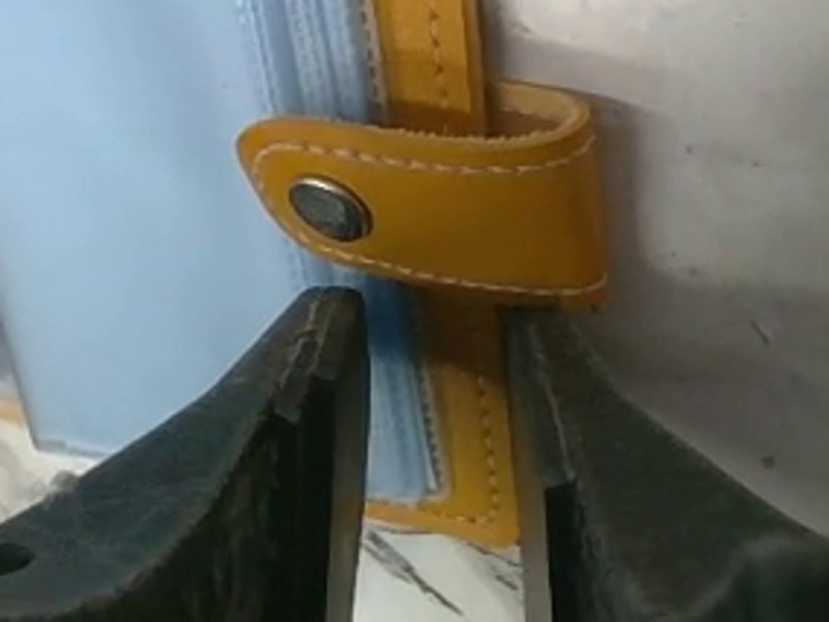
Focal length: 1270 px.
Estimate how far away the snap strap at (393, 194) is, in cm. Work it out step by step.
Real size ≈ 3.8 cm
Edge pixels: (258, 194), (602, 194)
Size in pixels = 602 - 258 = 344 px
Distance = focal length * real size / size in pixels = 1270 * 3.8 / 344 = 14.0 cm
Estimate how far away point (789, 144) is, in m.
0.127
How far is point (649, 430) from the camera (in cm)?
9.8
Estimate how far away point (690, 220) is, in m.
0.136
